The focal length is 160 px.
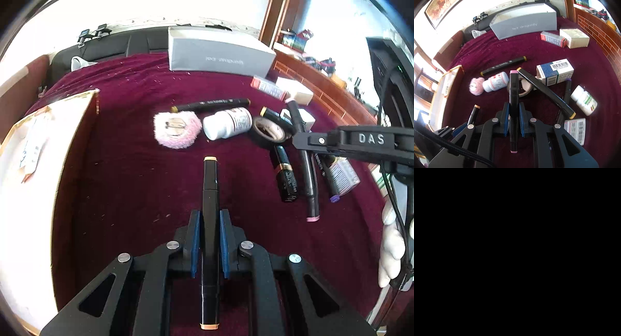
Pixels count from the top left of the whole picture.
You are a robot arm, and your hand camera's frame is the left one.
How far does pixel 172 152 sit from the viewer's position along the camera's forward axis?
18.0cm

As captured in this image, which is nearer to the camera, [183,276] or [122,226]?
[183,276]

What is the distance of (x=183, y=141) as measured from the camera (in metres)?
0.176

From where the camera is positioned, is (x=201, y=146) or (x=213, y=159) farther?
(x=201, y=146)

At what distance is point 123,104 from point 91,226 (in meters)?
0.206

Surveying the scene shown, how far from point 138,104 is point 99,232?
21.0cm

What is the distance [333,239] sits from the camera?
140 millimetres

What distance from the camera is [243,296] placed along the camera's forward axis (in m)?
0.101

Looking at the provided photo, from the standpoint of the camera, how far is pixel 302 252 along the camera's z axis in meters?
0.129

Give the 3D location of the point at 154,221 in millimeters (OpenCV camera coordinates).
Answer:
(-47, 41, 130)

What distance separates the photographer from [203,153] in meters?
0.186

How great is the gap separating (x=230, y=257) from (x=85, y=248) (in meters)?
0.128

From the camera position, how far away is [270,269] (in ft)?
0.194

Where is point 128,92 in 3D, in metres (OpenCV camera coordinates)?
(-0.155, -0.162, 0.254)

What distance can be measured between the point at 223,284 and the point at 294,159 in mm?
190

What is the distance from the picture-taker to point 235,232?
0.093 meters

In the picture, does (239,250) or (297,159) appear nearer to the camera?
(239,250)
